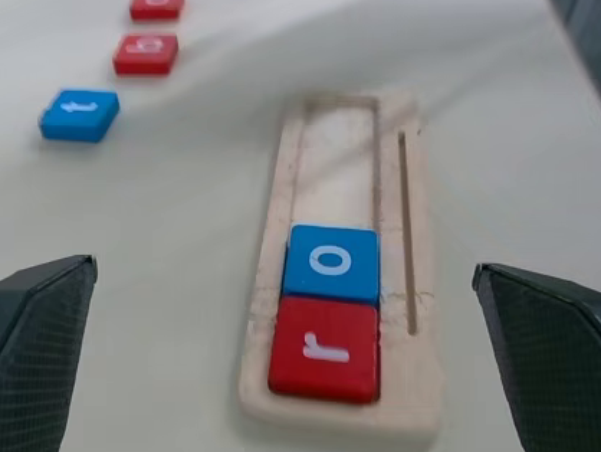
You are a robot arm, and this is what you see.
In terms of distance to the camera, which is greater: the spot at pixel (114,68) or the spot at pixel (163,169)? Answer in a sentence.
The spot at pixel (114,68) is the more distant one.
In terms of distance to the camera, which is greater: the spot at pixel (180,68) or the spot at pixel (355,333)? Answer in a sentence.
The spot at pixel (180,68) is the more distant one.
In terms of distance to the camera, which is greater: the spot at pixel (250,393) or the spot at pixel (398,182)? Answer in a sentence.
The spot at pixel (398,182) is the more distant one.
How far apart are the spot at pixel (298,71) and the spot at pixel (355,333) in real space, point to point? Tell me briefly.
roughly 16.3 cm
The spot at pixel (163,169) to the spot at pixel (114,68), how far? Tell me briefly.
About 8.7 cm.
